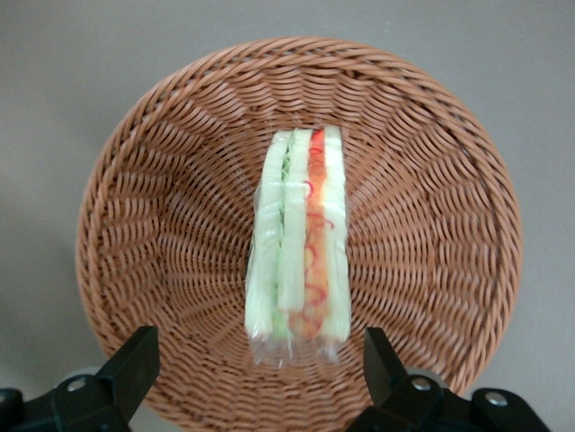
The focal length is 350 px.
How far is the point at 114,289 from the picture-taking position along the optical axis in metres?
0.243

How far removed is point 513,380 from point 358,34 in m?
0.312

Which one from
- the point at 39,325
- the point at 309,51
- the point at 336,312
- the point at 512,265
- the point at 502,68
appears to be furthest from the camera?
the point at 39,325

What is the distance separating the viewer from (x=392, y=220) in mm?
262

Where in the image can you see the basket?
(162, 217)

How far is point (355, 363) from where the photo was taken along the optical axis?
286mm

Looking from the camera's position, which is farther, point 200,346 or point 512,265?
point 200,346

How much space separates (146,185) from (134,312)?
9.3 centimetres

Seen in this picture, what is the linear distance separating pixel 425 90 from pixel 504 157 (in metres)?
0.105

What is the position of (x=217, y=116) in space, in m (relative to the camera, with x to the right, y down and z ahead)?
(-0.050, -0.071, 0.239)

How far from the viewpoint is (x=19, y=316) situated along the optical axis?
0.304 m

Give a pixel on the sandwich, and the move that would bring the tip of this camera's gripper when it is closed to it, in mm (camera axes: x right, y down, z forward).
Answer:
(297, 253), offset (16, -36, 10)

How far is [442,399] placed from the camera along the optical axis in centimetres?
9.9

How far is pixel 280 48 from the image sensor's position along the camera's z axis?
20.2 centimetres

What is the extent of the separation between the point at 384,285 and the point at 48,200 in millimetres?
280

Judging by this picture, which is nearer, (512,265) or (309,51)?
(309,51)

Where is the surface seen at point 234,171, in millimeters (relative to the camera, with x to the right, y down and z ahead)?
(-41, -37, 260)

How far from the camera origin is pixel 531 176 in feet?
0.873

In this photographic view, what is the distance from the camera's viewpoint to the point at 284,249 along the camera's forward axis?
0.176 meters
